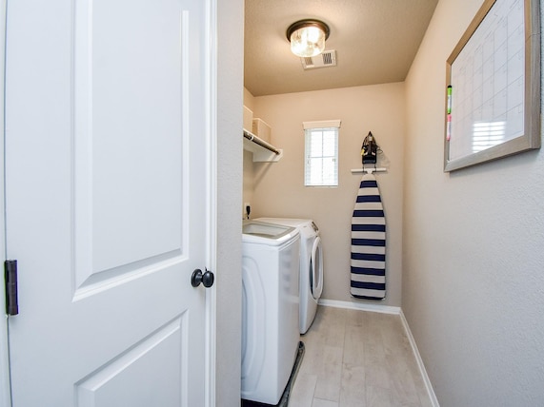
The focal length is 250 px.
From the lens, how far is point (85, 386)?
56 cm

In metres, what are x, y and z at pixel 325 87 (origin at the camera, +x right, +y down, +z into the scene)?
(0.62, -1.34, 2.83)

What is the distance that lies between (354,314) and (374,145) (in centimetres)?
187

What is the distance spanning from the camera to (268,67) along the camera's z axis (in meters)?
2.44

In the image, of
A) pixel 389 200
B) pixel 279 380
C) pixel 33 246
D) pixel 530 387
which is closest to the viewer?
pixel 33 246

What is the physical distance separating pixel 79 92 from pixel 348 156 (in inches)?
104

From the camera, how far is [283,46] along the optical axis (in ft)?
6.82

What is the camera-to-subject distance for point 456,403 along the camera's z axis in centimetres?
113

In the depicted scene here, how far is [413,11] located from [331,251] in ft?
7.44

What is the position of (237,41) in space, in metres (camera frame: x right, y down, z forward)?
(-0.16, -0.76, 1.17)

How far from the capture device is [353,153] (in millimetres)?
2805

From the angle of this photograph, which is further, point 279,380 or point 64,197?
point 279,380

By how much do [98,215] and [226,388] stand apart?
3.22 ft

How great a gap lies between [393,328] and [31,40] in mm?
2916

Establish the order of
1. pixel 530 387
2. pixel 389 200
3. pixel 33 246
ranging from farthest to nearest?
pixel 389 200 > pixel 530 387 > pixel 33 246

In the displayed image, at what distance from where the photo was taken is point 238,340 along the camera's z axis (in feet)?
4.04

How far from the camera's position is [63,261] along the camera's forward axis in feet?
1.69

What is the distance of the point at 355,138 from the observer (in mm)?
2796

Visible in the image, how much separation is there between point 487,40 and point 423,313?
167 cm

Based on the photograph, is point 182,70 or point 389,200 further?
point 389,200

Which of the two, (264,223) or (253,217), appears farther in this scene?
(253,217)

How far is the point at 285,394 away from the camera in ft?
5.14

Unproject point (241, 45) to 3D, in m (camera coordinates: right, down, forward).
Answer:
(-0.14, -0.77, 1.21)
